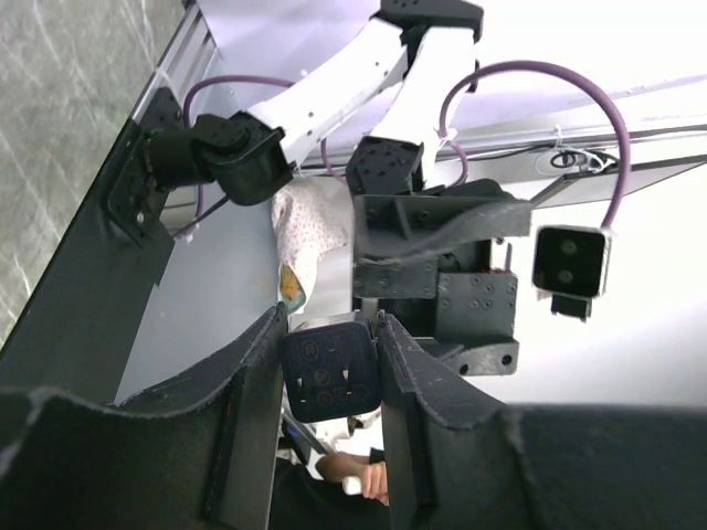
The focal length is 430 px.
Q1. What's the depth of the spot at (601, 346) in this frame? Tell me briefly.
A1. Estimated at 1.210 m.

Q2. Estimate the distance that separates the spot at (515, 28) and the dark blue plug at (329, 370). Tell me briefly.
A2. About 0.700 m, straight-line.

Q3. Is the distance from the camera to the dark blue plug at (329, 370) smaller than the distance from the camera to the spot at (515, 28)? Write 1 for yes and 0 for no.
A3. 1

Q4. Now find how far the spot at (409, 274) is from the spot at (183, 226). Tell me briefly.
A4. Roughly 0.368 m in a straight line.

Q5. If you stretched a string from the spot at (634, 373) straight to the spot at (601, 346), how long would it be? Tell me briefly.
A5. Approximately 0.192 m.

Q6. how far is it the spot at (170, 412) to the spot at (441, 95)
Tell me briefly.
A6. Around 0.427 m, point to point.

